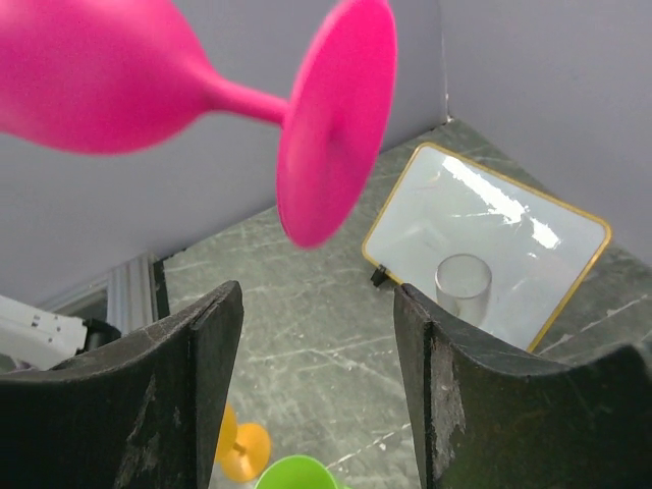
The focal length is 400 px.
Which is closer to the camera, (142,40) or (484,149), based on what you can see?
(142,40)

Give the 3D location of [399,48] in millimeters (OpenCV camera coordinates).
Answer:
(126, -368, 759)

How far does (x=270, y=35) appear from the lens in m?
0.66

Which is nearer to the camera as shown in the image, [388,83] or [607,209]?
[388,83]

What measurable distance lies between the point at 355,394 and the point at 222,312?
0.48m

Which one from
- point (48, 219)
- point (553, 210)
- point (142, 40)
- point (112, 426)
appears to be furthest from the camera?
point (48, 219)

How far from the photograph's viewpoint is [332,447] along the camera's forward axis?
1.713 ft

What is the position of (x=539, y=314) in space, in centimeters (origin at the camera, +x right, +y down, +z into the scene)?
(25.7, 9.1, 49.6)

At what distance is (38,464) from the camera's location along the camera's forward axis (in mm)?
49

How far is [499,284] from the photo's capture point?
53.1 cm

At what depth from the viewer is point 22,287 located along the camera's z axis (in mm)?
784

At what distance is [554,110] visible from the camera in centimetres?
59.9

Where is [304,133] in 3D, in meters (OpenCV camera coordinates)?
(-0.007, -0.027, 0.101)

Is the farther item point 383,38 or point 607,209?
point 607,209

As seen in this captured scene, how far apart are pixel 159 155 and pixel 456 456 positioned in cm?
74.6

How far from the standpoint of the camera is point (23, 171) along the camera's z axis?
0.65m

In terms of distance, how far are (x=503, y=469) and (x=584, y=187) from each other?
2.203 feet

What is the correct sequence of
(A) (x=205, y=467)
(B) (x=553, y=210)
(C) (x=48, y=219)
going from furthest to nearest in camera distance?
(C) (x=48, y=219)
(B) (x=553, y=210)
(A) (x=205, y=467)

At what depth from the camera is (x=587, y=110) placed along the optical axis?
54.3 centimetres

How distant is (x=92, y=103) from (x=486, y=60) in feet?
2.34

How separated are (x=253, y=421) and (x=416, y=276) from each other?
0.32 m

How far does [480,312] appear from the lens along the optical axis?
40.6 cm

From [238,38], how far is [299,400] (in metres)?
0.57
